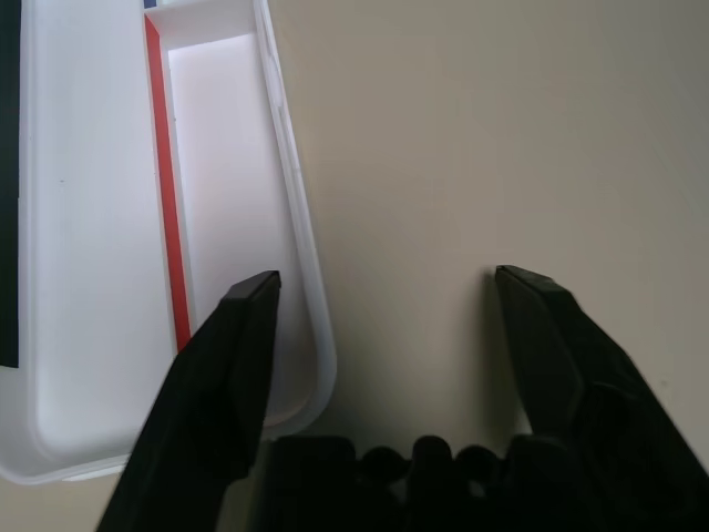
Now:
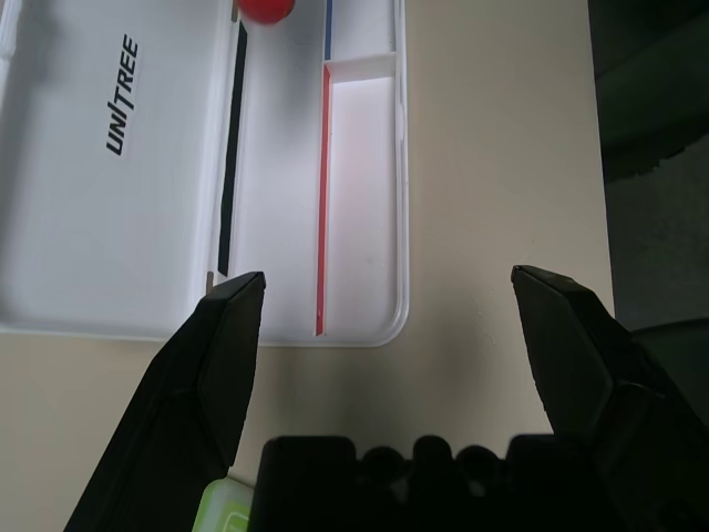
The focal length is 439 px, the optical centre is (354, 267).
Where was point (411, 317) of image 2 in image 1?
hidden
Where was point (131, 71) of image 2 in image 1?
out of view
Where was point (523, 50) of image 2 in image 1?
[664, 83]
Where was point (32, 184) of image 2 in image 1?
out of view
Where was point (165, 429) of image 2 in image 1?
on the gripper
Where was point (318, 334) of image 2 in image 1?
hidden
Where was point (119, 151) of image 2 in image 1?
out of view
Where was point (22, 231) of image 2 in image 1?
out of view
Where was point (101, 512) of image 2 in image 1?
on the gripper
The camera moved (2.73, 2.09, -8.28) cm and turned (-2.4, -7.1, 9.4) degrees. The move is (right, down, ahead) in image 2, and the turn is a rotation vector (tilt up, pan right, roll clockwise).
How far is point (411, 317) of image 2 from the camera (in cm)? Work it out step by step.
In image 1: hidden, so can't triangulate
Depth ≈ 19.1 cm
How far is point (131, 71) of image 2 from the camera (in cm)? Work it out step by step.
In image 1: out of view, so can't triangulate
Depth ≈ 18.2 cm
